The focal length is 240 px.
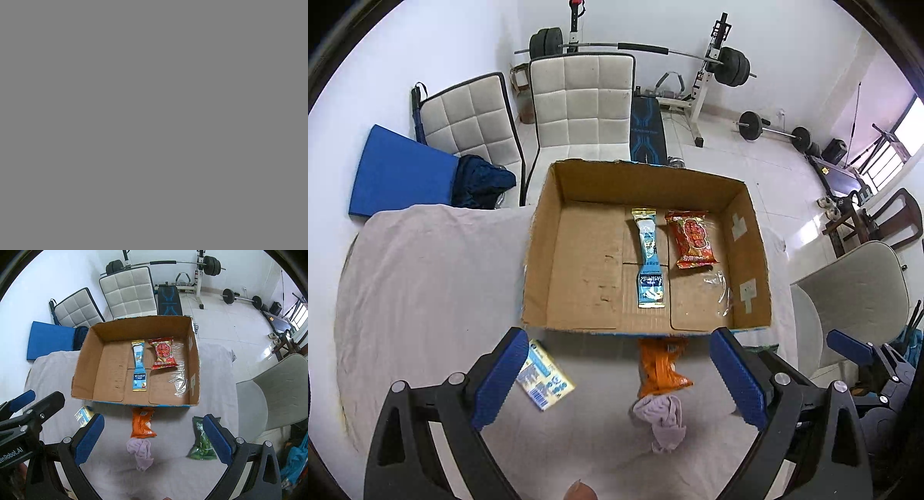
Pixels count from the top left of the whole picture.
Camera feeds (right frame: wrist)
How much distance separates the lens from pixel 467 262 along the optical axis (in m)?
0.378

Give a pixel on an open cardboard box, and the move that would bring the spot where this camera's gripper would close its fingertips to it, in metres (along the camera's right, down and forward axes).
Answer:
[539,246], offset (-0.108, -0.056, 0.187)

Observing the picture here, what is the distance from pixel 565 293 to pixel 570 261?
0.056m

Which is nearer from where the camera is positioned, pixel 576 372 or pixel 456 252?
pixel 576 372

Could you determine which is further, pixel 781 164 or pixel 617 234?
pixel 781 164

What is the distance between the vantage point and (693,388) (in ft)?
1.074

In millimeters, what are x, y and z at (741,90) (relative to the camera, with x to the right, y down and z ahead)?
(1128, -1547, 1504)

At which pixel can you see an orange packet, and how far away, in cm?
(660, 368), 31.3 cm

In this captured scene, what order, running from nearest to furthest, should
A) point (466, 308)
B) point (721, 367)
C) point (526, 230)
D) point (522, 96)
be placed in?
point (721, 367) < point (466, 308) < point (526, 230) < point (522, 96)

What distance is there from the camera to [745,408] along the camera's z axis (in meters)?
0.066

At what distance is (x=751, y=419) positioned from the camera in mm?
61

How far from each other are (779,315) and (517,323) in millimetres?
485

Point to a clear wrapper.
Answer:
(718, 294)

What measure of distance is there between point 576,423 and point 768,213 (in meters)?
1.664

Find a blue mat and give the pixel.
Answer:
(401, 173)

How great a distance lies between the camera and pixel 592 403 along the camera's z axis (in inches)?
12.26

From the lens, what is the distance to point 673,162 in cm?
133.9

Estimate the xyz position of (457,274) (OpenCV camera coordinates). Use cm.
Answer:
(-29.7, 2.4, 36.8)

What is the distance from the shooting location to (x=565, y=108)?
2.518 feet

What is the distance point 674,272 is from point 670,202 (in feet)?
0.429

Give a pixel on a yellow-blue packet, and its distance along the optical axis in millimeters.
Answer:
[545, 381], 287 millimeters

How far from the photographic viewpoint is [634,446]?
28.5 centimetres

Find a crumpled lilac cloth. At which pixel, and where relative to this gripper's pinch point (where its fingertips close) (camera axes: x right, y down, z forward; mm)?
[664,421], offset (68, 195, 149)
